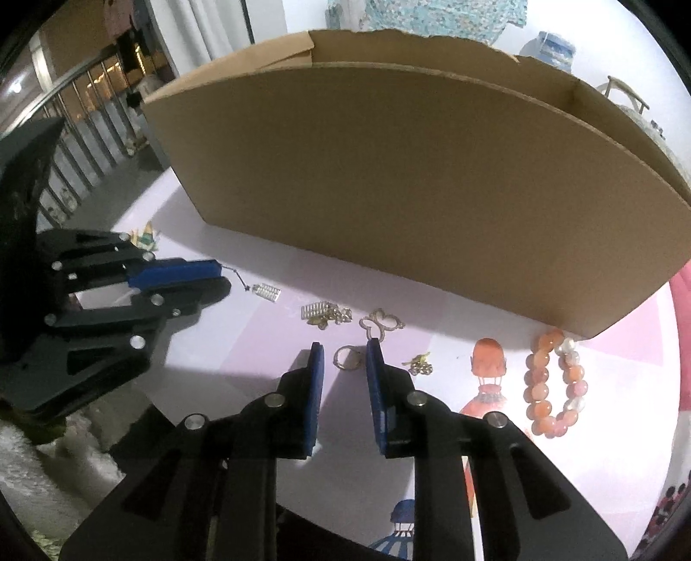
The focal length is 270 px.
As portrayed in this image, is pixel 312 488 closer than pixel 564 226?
No

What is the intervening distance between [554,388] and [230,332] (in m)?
0.188

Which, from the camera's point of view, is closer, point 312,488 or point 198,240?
point 312,488

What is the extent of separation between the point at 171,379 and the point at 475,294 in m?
0.183

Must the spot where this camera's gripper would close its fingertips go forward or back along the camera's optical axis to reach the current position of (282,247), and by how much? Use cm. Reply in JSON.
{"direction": "forward", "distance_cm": 4.0}

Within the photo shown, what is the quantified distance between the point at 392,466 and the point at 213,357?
0.364ft

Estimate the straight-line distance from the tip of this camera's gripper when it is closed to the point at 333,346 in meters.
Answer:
0.009

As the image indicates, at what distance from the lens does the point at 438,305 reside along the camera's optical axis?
13.9 centimetres

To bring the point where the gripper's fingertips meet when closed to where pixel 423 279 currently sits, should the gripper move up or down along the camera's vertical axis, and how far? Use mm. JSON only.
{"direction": "up", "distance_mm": 39}

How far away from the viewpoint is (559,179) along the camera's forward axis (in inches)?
2.25

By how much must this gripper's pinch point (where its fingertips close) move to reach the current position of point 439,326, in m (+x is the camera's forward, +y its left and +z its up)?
(0.004, -0.050, 0.015)

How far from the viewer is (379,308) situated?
142 millimetres

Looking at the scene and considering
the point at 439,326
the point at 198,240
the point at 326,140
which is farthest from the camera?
the point at 198,240

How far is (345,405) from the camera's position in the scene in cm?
11.8

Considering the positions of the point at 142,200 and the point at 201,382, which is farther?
the point at 142,200

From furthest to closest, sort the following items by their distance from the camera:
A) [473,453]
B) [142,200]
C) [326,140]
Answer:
1. [142,200]
2. [326,140]
3. [473,453]

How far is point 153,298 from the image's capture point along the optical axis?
0.108m

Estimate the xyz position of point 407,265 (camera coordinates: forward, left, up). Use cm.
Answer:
(13.6, -3.4, 1.0)

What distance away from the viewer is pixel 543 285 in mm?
100

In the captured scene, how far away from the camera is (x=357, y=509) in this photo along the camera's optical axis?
90 mm

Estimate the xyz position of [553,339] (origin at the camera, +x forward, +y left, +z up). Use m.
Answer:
(0.115, -0.121, -0.031)

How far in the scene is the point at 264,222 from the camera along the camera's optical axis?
154mm

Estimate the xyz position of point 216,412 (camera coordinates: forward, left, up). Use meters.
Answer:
(0.119, 0.067, -0.068)

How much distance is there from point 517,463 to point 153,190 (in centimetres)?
36.2

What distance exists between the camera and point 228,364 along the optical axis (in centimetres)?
13.2

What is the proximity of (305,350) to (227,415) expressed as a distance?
0.056m

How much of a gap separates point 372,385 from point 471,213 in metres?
0.074
